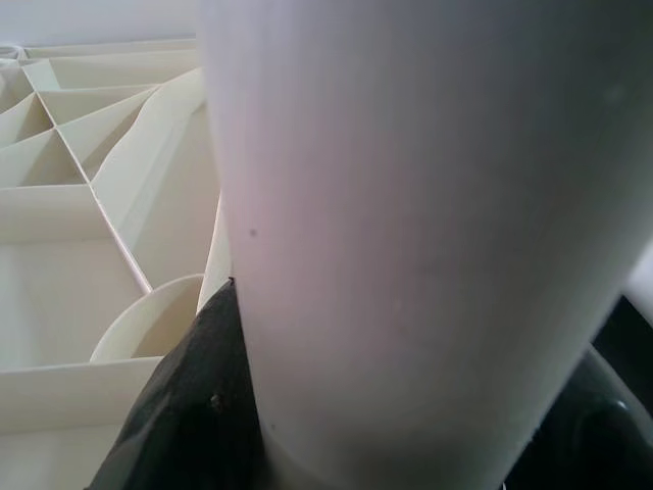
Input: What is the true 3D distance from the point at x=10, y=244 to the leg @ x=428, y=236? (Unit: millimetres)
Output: Roughly 247 millimeters.
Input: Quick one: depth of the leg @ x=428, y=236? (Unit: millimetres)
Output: It's about 47 millimeters away.
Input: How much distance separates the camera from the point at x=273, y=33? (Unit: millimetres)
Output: 42 millimeters.
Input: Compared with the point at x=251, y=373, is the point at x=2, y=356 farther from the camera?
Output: Yes
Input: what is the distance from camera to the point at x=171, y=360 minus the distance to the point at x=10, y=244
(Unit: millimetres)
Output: Just about -155 millimeters.
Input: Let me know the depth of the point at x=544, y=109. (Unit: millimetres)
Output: Close to 41 millimeters.
